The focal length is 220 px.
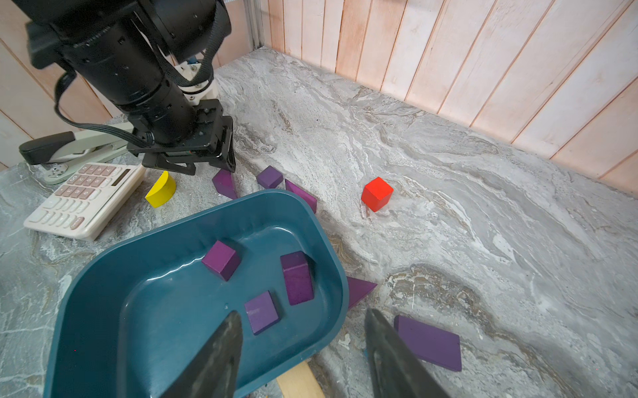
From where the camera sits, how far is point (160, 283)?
0.275 meters

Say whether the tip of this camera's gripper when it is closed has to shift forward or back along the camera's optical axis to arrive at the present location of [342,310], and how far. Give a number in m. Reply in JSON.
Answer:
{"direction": "forward", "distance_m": 0.103}

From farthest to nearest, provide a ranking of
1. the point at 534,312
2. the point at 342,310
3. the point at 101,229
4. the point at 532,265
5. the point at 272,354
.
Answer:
the point at 101,229, the point at 532,265, the point at 534,312, the point at 272,354, the point at 342,310

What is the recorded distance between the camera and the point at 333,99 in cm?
51.0

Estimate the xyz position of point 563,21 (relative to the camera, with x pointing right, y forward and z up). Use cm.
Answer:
(37.6, 32.4, 23.6)

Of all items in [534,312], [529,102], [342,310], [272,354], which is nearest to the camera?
[342,310]

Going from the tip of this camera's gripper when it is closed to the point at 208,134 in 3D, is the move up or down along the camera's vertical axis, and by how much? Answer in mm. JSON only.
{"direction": "up", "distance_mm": 114}

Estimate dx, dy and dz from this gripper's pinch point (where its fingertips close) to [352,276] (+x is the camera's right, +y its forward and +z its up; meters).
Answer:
(0.058, 0.185, -0.043)

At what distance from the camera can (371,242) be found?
30.6 centimetres

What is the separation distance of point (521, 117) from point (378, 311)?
1.708ft

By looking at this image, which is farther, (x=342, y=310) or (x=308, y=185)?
(x=308, y=185)

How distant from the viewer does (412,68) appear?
1.610 feet

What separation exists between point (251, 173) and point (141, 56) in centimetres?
21.7

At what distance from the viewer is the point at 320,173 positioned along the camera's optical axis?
1.248ft

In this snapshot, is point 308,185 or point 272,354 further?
point 308,185

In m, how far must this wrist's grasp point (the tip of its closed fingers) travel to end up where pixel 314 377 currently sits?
0.147

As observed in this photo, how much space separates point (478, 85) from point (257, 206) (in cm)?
47.1

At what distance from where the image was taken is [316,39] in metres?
0.616

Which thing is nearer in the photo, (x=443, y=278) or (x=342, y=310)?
(x=342, y=310)

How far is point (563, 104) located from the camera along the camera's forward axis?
36.7 cm

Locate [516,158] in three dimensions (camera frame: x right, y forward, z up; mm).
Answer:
(374, 394, 63)

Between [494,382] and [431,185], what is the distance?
235 millimetres

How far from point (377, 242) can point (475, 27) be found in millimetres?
399

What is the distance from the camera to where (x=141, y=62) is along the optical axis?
180 mm

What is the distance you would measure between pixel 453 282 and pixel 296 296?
0.636ft

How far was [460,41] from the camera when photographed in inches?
16.30

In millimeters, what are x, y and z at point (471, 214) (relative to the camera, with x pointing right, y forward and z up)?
(246, 330, -25)
